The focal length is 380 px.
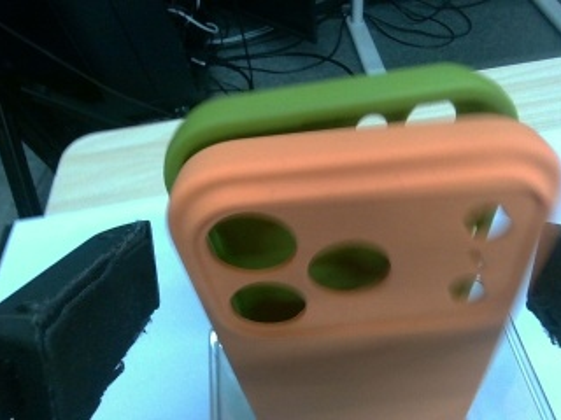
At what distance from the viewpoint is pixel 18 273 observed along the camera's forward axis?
0.816 ft

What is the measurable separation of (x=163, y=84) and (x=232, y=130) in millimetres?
1230

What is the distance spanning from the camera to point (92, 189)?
307 mm

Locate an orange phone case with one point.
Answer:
(358, 289)

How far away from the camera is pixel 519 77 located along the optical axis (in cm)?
30.8

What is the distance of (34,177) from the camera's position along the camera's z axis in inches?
44.01

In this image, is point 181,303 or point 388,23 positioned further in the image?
point 388,23

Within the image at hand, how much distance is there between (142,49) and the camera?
1096mm

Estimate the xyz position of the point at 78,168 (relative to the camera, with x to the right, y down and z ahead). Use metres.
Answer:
(-0.165, -0.034, 0.322)

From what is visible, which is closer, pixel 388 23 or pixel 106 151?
pixel 106 151

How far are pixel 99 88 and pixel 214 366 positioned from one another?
3.744ft

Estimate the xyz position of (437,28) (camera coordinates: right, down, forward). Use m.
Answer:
(0.625, -0.724, 1.467)

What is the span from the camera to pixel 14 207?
1129 millimetres

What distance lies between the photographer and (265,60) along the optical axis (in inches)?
59.21

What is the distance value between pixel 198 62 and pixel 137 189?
3.841ft

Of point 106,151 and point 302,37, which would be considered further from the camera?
point 302,37

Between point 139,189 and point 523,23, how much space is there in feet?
5.53

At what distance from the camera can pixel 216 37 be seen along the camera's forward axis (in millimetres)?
1432

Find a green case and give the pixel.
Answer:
[323,114]
